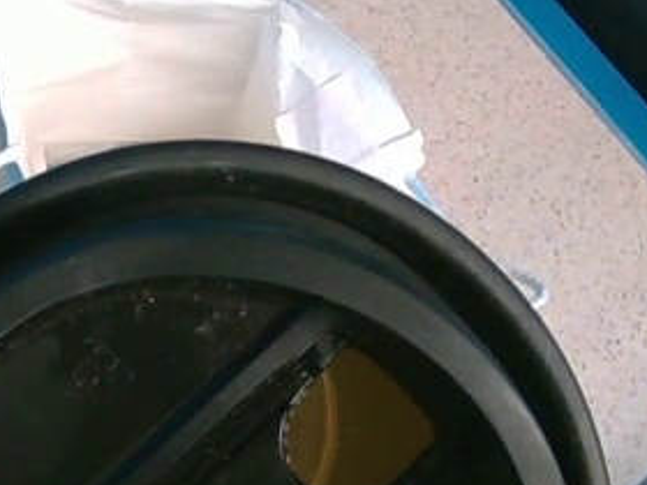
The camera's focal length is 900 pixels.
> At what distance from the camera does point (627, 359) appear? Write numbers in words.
sixty-eight centimetres
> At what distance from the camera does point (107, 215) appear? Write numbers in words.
nine centimetres
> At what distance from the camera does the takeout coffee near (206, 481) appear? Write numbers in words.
nine centimetres
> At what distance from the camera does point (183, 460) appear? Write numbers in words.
eight centimetres
